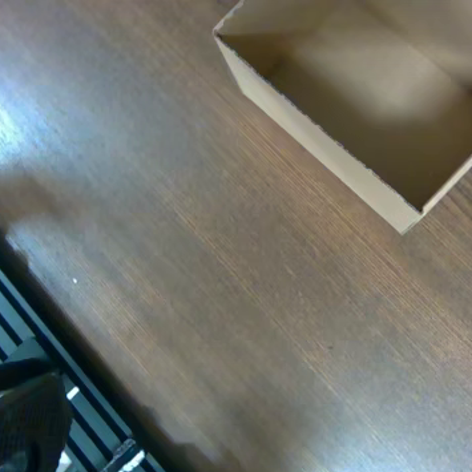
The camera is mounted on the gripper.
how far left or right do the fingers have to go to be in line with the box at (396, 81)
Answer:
10.3 cm to the right
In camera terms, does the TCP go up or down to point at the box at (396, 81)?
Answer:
up
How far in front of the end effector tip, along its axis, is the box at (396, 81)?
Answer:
33.0 cm
